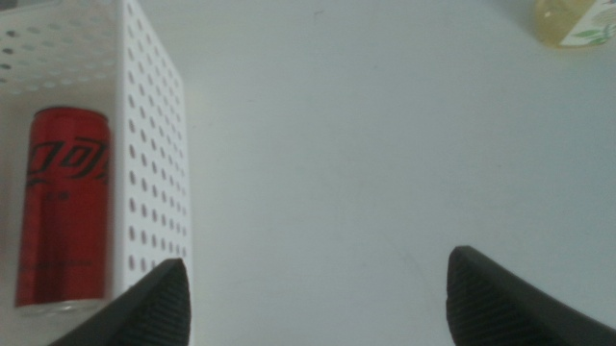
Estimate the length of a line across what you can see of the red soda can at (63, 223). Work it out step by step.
Actual size ≈ 13.9 cm
Opposite edges: (60, 301), (69, 107)
Size in pixels = √((69 − 60)² + (301 − 107)²) = 194 px
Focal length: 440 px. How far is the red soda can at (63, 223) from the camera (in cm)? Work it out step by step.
Distance = focal length × actual size / size in pixels = 440 × 13.9 / 194 = 31.5 cm
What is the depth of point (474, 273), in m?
0.10
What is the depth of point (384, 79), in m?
0.38
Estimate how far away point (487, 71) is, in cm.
37.1
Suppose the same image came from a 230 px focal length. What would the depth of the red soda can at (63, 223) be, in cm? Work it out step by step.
Distance = focal length × actual size / size in pixels = 230 × 13.9 / 194 = 16.5 cm
